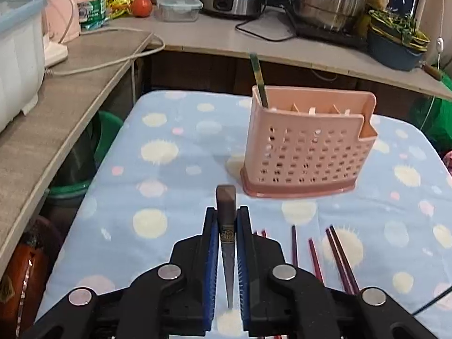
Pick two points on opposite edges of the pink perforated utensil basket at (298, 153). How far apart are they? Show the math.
Physical size ≈ 15.7 cm
Opposite edges: (306, 196), (312, 88)
Size in pixels = √((312 - 306)² + (196 - 88)²) = 108 px
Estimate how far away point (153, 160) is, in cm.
45.1
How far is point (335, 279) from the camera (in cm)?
31.2
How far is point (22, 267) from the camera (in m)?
0.357
